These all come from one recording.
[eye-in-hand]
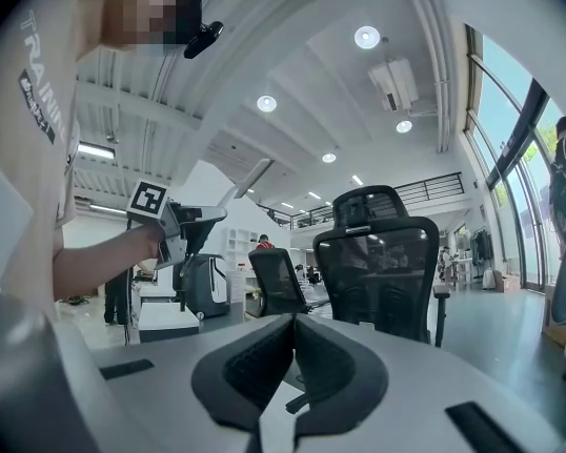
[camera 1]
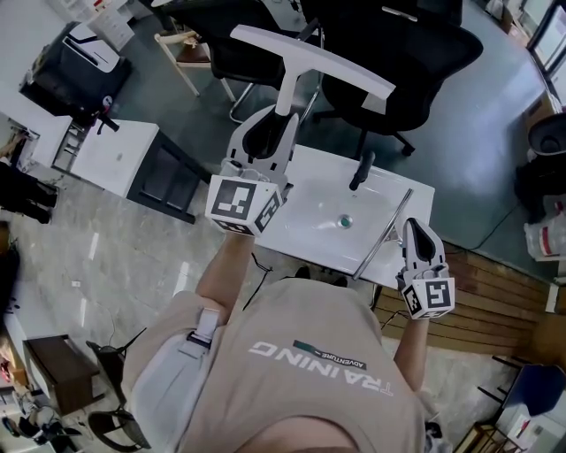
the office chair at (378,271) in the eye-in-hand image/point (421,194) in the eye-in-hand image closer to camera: The office chair at (378,271) in the eye-in-hand image
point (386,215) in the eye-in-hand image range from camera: 0.5 m
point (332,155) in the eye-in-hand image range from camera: 5.5 m
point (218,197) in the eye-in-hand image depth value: 3.8 m
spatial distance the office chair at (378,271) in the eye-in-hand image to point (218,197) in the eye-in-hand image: 4.0 m
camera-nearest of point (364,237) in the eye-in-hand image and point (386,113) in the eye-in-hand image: Point (364,237) in the eye-in-hand image
